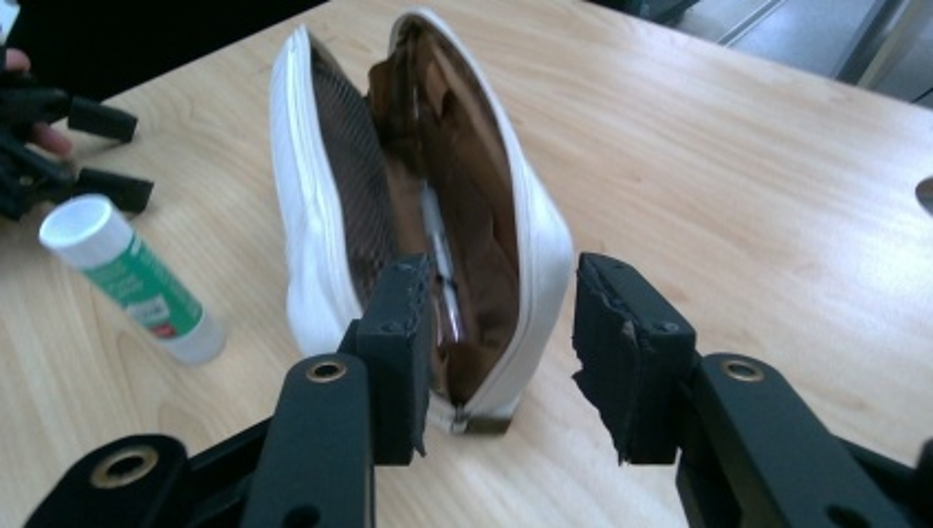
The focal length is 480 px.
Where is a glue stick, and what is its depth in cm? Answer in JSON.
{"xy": [133, 280], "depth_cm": 19.4}
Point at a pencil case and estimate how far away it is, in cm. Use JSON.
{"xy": [331, 221], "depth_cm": 16.0}
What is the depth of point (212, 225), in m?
0.310
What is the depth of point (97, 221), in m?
0.180
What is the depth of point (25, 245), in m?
0.313
